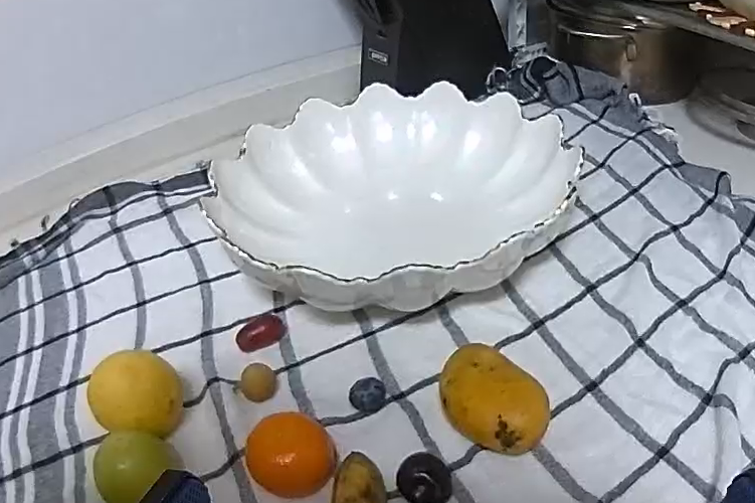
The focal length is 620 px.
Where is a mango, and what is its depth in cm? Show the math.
Position in the image: (494, 397)
Opposite edges: (466, 438), (518, 366)
Size in pixels = √((518 − 466)² + (438 − 366)²) = 89 px
Physical size ≈ 4.7 cm
Distance = focal length × physical size ÷ size in pixels = 620 × 4.7 ÷ 89 = 32.7 cm
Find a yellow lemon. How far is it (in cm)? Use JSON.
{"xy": [134, 392], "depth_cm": 30.8}
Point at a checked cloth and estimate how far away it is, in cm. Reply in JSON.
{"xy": [659, 325], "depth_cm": 40.0}
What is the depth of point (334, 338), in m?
0.401
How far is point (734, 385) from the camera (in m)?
0.350
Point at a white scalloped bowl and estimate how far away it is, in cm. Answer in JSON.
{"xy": [393, 194], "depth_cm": 53.3}
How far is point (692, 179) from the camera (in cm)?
53.4
